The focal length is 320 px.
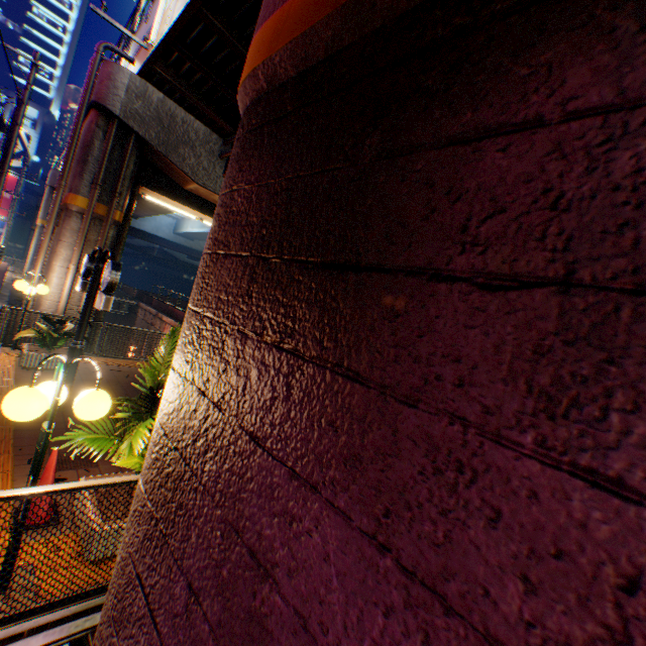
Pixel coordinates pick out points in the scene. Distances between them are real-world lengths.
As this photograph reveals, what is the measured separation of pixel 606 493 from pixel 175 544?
1.89 meters

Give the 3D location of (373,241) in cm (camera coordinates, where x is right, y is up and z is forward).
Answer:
(18, 29, 115)

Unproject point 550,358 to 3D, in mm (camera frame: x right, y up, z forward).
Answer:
(509, -80, 722)

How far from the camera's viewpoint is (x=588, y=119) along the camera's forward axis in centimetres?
76

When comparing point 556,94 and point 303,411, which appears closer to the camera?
point 556,94

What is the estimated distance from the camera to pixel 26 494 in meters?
2.55

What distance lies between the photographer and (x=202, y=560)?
1493mm

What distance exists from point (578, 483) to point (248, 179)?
198cm

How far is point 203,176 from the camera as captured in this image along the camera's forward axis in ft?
39.8

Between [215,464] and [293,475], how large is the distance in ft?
1.87

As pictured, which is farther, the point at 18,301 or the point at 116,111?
the point at 18,301

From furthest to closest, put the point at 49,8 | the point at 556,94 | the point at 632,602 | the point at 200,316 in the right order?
the point at 49,8 > the point at 200,316 > the point at 556,94 > the point at 632,602

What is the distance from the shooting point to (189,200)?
1329 cm

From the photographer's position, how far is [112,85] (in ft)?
32.5

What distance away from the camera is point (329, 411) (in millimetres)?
1138

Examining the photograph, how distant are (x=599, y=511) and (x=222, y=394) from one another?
4.82 feet

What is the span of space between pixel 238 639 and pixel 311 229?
164cm

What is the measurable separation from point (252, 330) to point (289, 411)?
48 centimetres

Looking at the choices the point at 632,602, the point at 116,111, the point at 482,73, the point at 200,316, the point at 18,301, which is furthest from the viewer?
the point at 18,301

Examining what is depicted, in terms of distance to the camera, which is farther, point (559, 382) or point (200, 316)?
point (200, 316)

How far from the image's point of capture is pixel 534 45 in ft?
2.91

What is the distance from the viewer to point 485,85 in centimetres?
97

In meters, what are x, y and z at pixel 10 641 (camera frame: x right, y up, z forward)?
(-2.73, -2.79, 2.83)
